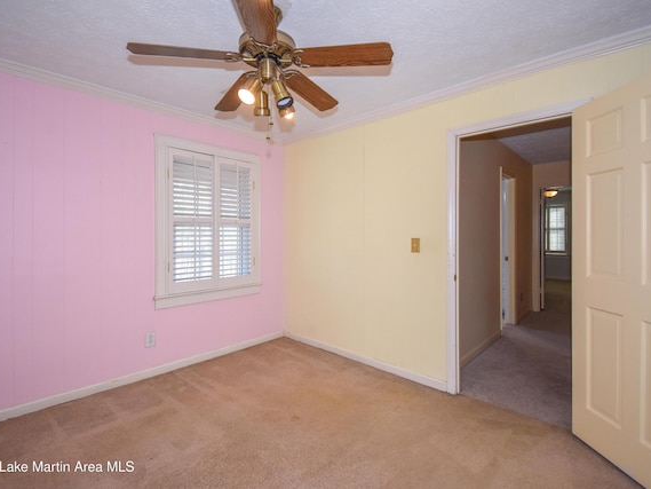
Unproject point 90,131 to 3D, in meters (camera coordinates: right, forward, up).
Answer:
(-1.91, 2.56, 0.92)

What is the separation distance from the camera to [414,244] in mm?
2855

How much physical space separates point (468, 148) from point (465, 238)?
37.5 inches

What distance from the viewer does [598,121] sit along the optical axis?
192 centimetres

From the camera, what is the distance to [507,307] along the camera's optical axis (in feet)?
15.7

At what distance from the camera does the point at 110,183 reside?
105 inches

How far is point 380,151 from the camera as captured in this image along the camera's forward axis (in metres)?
3.11

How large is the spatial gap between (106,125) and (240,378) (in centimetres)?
247

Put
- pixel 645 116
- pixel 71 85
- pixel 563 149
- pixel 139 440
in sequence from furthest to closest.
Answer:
pixel 563 149
pixel 71 85
pixel 139 440
pixel 645 116

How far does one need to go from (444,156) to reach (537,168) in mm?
4018

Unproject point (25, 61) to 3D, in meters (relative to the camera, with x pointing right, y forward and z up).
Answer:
(-2.06, 2.15, 1.26)

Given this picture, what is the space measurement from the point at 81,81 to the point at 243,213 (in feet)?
5.83

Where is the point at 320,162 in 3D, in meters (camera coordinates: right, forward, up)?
(-0.06, 3.66, 0.94)

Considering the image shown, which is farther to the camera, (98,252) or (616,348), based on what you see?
(98,252)

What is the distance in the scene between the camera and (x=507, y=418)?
7.52 ft

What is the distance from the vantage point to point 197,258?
322cm

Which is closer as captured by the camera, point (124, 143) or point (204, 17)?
point (204, 17)

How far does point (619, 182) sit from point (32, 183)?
3.82 m

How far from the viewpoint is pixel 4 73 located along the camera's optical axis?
7.16ft

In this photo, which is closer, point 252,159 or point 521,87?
point 521,87

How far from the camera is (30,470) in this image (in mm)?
1752

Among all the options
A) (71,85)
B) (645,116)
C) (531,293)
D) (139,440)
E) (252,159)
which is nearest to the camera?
(645,116)

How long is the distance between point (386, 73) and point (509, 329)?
3.91 meters
